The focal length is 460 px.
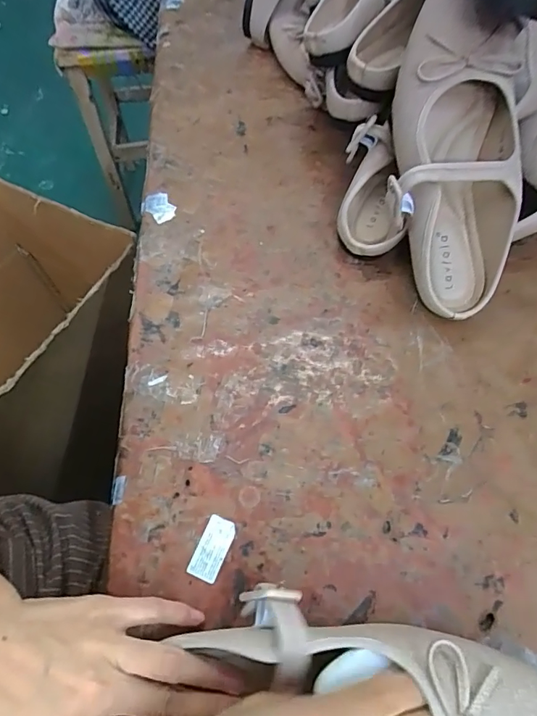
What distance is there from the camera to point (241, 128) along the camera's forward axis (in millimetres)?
545

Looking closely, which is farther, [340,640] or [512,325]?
[512,325]

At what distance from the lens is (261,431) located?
0.356 meters

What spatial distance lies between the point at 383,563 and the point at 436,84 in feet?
1.131

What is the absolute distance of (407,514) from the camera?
32.0cm

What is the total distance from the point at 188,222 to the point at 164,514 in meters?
0.285

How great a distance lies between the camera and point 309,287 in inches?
16.60

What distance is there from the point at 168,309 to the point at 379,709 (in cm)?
32.2

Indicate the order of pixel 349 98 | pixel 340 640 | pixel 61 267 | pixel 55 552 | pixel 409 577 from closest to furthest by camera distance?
1. pixel 340 640
2. pixel 409 577
3. pixel 55 552
4. pixel 349 98
5. pixel 61 267

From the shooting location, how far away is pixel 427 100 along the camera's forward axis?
344 mm

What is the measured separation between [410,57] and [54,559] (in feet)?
1.584

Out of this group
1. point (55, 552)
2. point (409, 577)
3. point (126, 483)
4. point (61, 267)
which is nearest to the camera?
point (409, 577)

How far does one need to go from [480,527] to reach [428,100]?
1.022 ft

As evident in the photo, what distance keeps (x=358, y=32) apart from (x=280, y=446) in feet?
1.251

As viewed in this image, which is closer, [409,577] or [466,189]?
[409,577]

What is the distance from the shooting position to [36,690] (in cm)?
22.5

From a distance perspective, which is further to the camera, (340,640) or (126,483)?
(126,483)

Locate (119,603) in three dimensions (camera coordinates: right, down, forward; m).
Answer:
(-0.085, 0.141, 0.265)

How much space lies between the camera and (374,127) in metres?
0.403

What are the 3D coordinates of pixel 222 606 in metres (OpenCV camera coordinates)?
(-0.030, 0.160, 0.298)

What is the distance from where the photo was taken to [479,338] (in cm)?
38.7

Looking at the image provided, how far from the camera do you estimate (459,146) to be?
0.383 meters

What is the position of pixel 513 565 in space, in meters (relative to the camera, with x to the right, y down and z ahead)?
(0.160, 0.135, 0.299)
